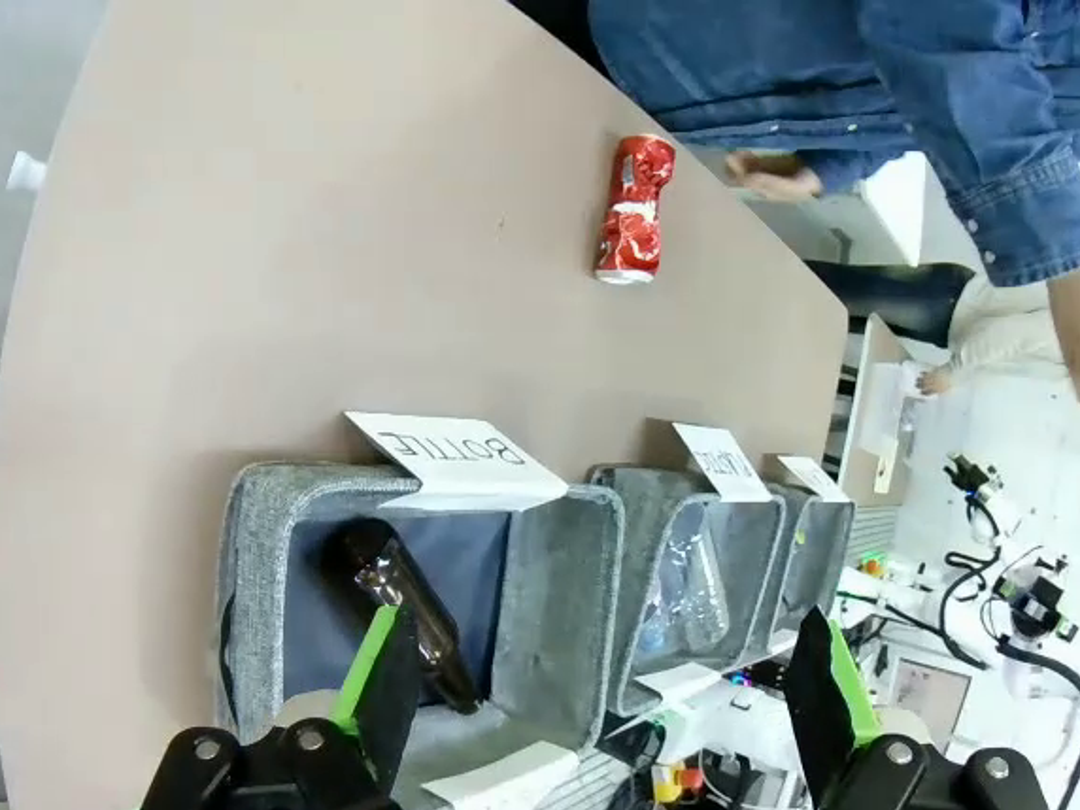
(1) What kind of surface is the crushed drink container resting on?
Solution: It is resting on a plain, beige tabletop.
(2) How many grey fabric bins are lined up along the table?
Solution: Three bins
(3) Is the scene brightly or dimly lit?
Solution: Brightly lit
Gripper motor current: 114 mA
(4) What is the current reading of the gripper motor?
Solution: 114 mA
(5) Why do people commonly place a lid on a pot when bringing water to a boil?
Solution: A lid traps heat and steam, so the water boils sooner.
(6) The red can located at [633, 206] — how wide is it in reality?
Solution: approx. 4.6 cm
